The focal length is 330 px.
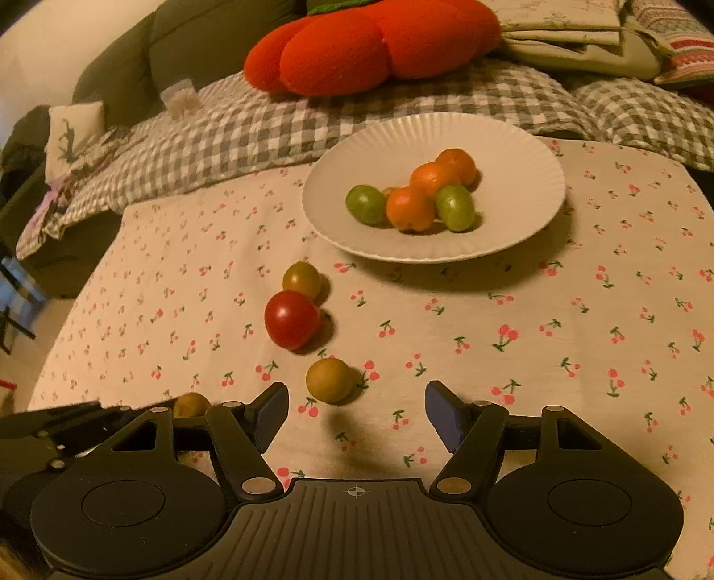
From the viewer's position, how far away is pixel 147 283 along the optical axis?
0.33m

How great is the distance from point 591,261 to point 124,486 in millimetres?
274

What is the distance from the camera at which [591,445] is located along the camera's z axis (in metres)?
0.06

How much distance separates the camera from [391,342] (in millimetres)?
207

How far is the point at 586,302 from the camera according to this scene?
0.601 ft

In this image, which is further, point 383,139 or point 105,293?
point 105,293

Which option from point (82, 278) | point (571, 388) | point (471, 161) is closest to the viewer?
point (571, 388)

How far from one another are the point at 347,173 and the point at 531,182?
161mm

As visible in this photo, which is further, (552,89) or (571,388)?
(552,89)

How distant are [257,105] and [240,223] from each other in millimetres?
208

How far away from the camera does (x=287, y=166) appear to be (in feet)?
1.21

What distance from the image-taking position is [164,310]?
288mm

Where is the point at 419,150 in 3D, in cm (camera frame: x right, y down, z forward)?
(6.0, -15.4, 29.5)

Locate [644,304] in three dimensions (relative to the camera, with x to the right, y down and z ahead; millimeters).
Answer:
(198, -3, 167)

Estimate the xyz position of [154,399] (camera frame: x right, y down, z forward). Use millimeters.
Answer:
(-167, 75, 229)

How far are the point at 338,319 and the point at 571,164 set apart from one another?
0.871ft

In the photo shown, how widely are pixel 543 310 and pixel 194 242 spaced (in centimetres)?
34.7

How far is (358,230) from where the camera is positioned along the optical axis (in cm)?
23.6

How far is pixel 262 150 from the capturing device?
14.47 inches

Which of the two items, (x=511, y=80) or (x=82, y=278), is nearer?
(x=511, y=80)

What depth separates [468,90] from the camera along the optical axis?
0.31 meters

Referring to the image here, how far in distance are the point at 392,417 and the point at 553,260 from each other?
0.509ft

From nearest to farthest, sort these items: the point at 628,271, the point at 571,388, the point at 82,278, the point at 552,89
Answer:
1. the point at 571,388
2. the point at 628,271
3. the point at 552,89
4. the point at 82,278
